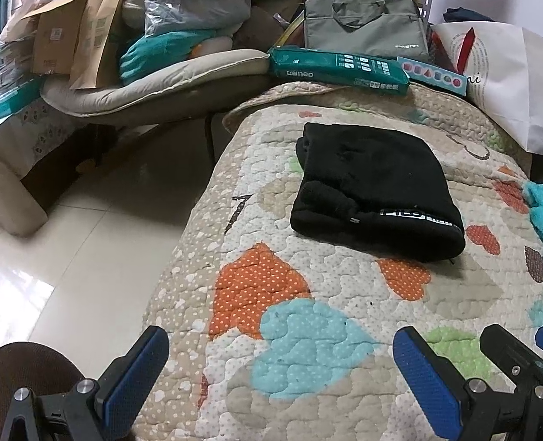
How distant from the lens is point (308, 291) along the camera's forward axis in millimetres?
222

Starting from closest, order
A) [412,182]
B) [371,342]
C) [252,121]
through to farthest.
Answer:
[371,342] < [412,182] < [252,121]

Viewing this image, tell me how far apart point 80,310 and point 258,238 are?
596 millimetres

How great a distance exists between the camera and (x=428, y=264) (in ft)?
0.83

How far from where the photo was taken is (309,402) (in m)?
0.15

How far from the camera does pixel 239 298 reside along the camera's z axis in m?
0.22

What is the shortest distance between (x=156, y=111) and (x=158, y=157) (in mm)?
552

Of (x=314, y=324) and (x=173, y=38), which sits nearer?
(x=314, y=324)

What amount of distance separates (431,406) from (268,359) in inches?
5.35

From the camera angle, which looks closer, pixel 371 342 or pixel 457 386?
pixel 457 386

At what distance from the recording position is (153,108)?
54.6 cm

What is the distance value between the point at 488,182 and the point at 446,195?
22.5cm

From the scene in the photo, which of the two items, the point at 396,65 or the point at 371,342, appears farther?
the point at 396,65

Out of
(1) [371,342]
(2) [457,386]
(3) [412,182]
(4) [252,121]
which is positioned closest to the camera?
(2) [457,386]

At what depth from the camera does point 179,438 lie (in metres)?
0.14

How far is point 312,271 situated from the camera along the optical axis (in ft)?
0.78

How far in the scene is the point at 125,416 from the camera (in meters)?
0.06

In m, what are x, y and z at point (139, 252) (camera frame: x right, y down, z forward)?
(-0.376, 0.084, 0.688)

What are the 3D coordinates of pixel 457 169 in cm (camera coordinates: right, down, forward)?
(31.0, -9.4, 36.5)

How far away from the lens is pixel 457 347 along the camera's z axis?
0.18 m

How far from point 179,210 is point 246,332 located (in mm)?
686

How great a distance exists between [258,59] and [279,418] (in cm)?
62.9

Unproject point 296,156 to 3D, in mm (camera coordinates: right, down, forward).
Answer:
(35, -90, 363)
